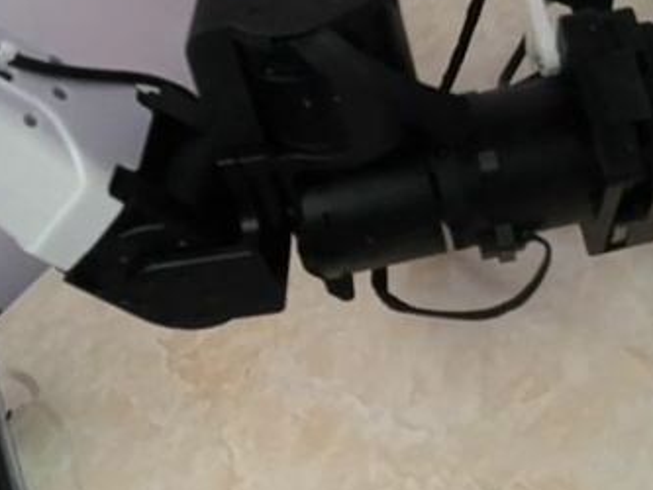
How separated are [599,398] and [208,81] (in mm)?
207

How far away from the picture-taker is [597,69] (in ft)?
1.070

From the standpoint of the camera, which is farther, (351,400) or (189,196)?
(351,400)

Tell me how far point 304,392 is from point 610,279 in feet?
0.538

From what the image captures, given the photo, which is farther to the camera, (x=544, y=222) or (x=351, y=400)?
(x=351, y=400)

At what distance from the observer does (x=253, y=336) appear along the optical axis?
21.78 inches

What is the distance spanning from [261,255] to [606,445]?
6.23 inches

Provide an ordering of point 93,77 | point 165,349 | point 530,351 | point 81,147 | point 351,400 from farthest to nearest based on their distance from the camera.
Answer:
point 165,349, point 351,400, point 530,351, point 93,77, point 81,147

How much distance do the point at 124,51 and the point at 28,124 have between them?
41.9 cm

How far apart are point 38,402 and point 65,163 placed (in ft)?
1.112

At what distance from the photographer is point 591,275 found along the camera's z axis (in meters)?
0.445

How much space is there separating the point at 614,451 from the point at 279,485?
0.166m

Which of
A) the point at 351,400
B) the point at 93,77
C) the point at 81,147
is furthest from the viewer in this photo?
the point at 351,400

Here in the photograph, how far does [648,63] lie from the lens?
34.5 cm

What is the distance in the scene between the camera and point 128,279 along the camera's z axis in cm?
36.9

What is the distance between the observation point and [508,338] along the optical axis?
0.450 meters

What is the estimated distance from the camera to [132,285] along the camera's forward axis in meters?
0.368

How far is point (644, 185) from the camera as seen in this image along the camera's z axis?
339 mm

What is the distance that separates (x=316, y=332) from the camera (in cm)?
52.5

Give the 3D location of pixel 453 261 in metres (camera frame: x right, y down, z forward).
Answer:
(0.064, 0.008, 0.500)

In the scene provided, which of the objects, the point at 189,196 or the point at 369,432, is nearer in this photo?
the point at 189,196

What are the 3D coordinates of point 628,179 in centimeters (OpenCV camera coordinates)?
(9.8, -2.1, 31.7)

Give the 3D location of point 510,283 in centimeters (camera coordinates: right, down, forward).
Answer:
(8.7, 1.8, 47.0)
